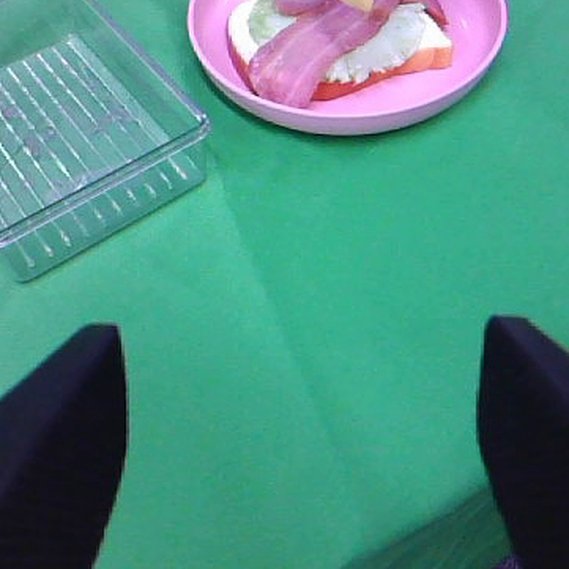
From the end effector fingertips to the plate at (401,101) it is 38.5 centimeters.
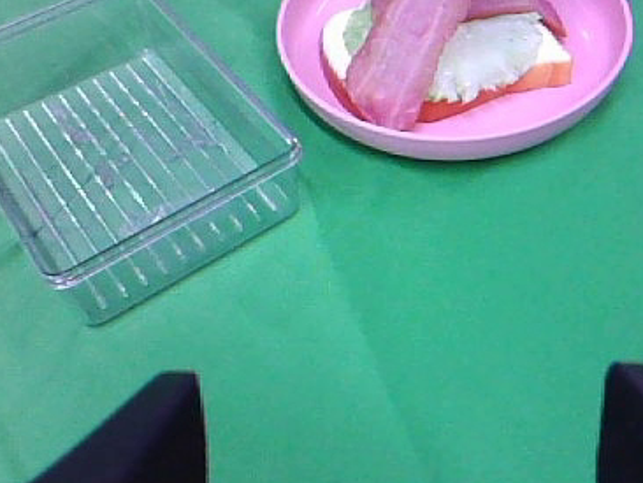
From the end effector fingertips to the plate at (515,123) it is 38.5 centimeters.
